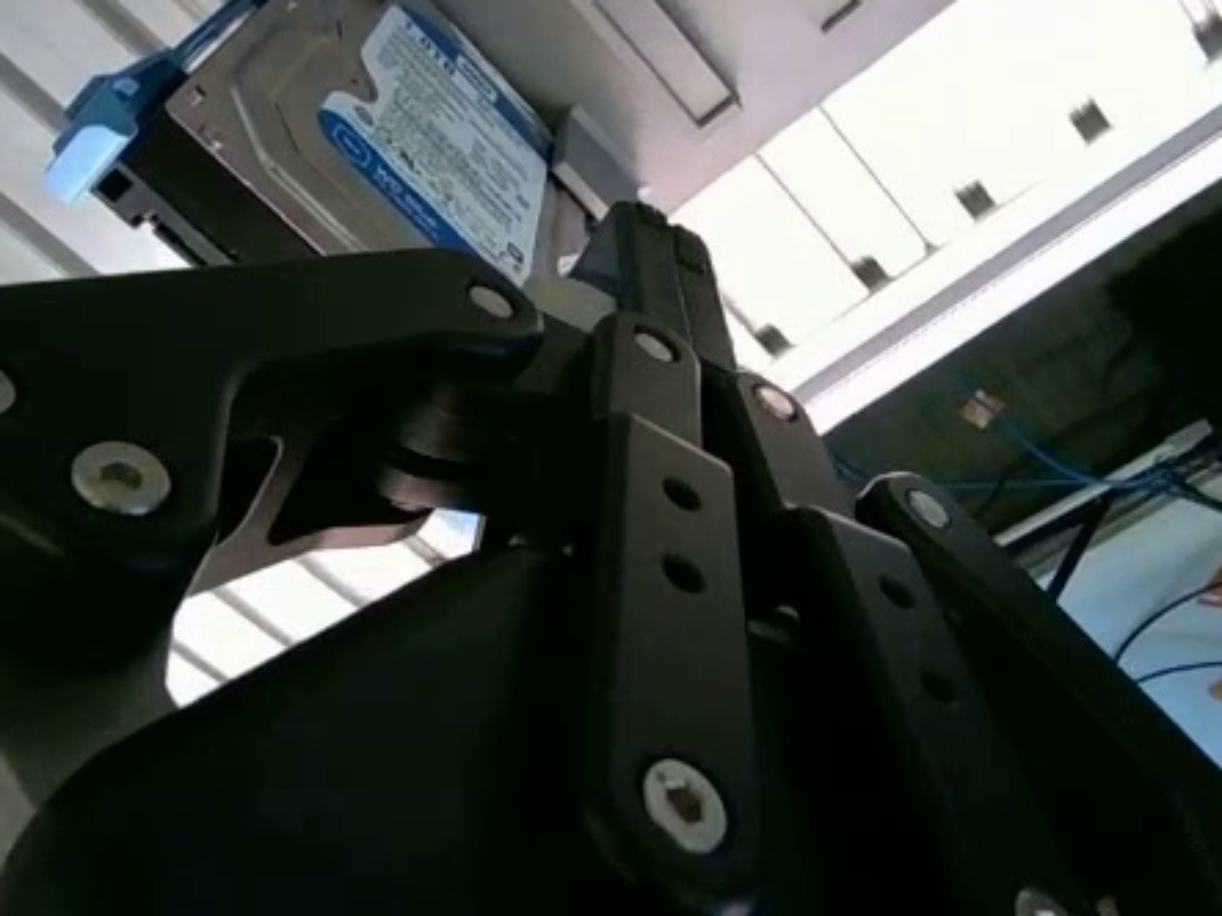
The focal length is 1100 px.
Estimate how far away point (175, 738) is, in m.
0.064
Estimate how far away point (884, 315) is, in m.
0.366
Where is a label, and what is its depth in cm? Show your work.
Pixel: (448, 142)
Endpoints: (365, 63), (537, 227)
Span in pixels = sqrt((537 - 365)^2 + (227 - 63)^2) = 238 px
Actual span: about 5.6 cm
Depth = focal length * actual span / span in pixels = 1100 * 5.6 / 238 = 25.9 cm
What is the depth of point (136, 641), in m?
0.077
